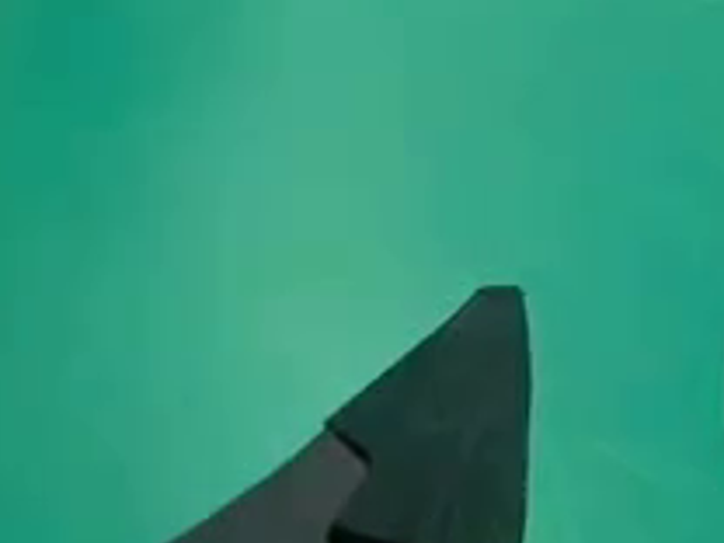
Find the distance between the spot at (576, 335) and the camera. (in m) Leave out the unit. 0.324
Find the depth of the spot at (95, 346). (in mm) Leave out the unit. 297
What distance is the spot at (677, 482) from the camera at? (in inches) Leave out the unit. 12.0
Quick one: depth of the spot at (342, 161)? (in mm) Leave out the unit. 338
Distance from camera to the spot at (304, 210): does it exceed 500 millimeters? no
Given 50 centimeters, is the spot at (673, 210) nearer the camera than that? yes
